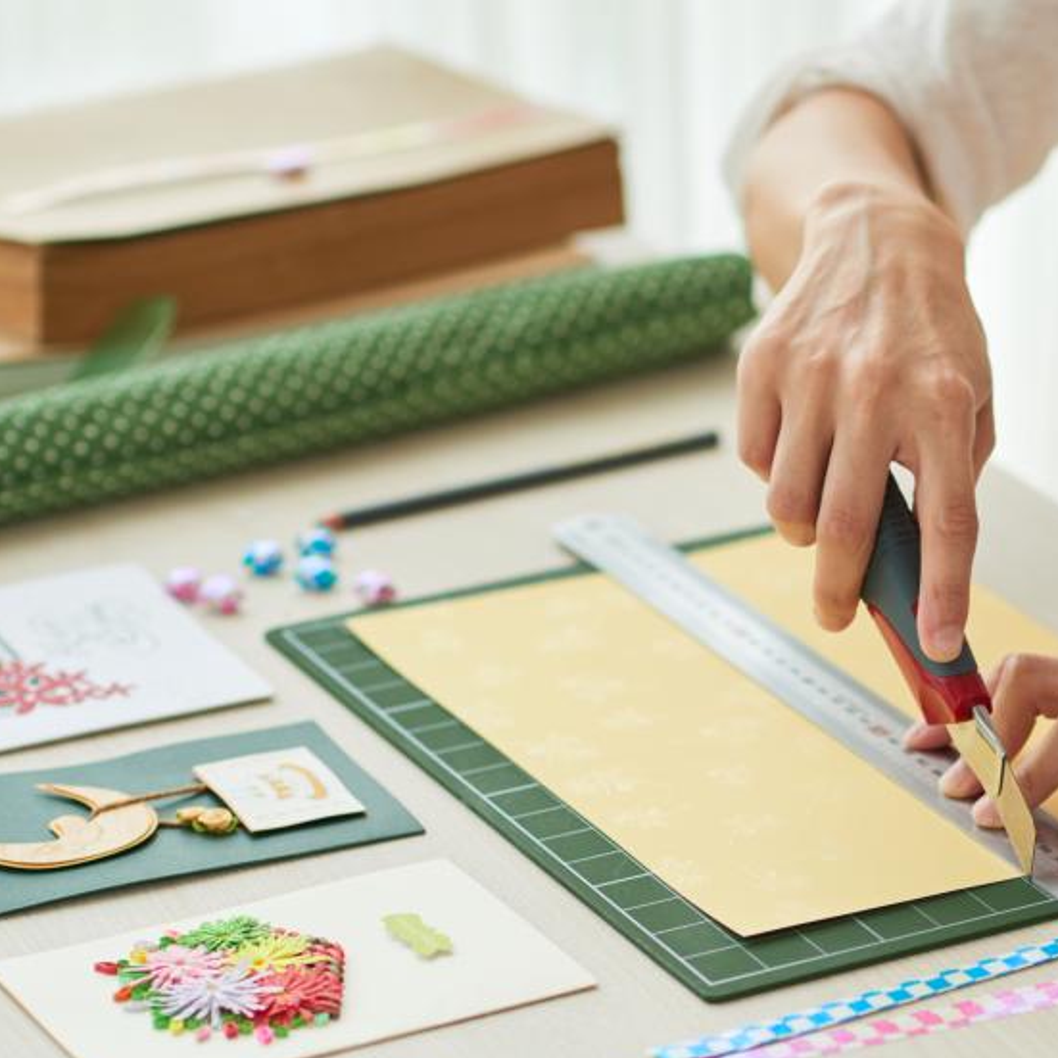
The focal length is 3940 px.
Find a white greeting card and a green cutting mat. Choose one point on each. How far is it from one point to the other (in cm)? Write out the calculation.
White greeting card: pixel (367, 980), depth ~ 81.4 cm
Green cutting mat: pixel (649, 891), depth ~ 84.5 cm
Offset in the image plane ~ 5.8 cm
Depth offset = 84.5 - 81.4 = 3.1 cm
Distance = sqrt(offset in the image plane**2 + depth offset**2) = sqrt(5.8**2 + 3.1**2) = 6.6 cm
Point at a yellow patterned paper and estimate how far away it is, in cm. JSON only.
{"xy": [715, 738], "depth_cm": 91.3}
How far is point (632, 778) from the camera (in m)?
0.894
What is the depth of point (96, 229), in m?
1.129
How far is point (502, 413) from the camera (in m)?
1.120
